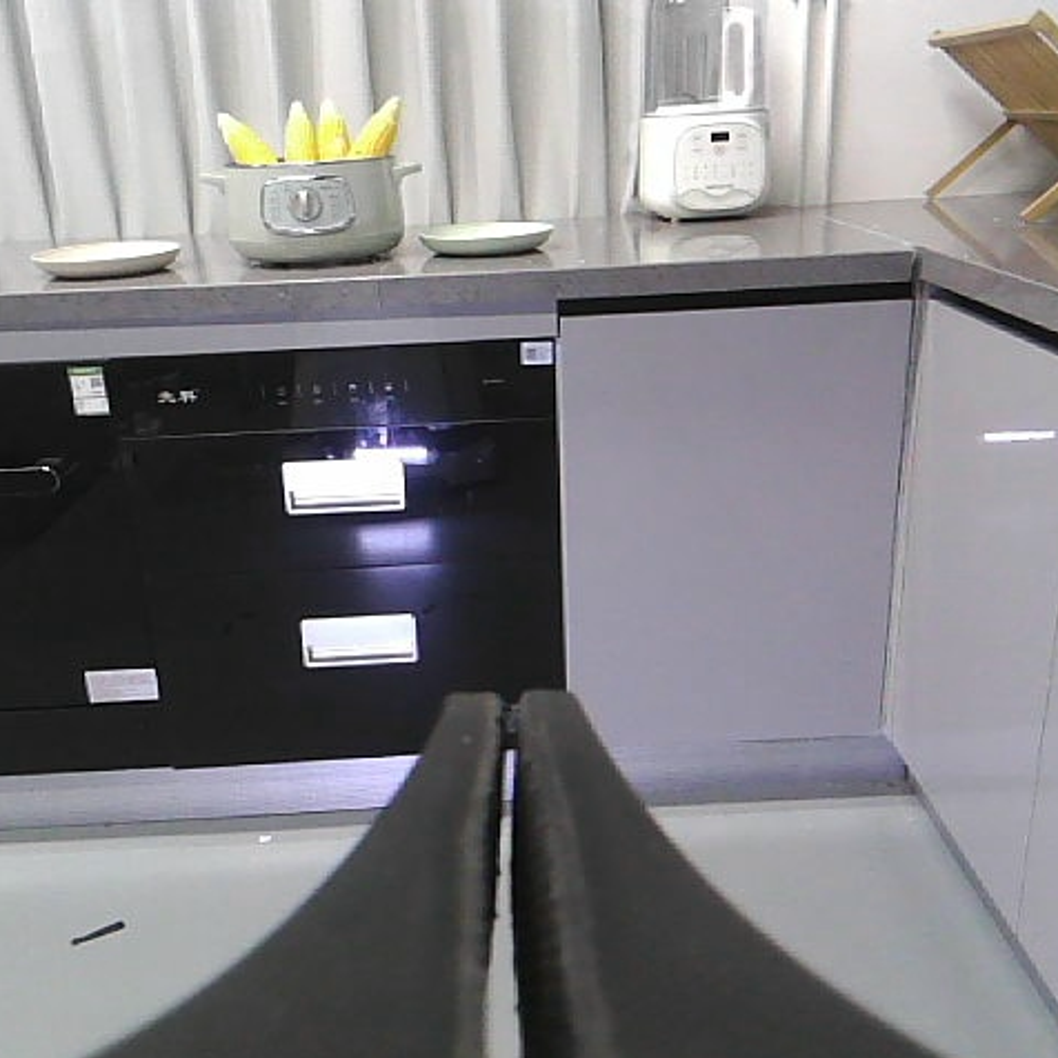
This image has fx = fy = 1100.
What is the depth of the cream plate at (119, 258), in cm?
144.1
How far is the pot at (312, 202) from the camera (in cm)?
140.6
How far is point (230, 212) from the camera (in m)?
1.51
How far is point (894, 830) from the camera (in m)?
1.59
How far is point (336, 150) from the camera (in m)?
1.60
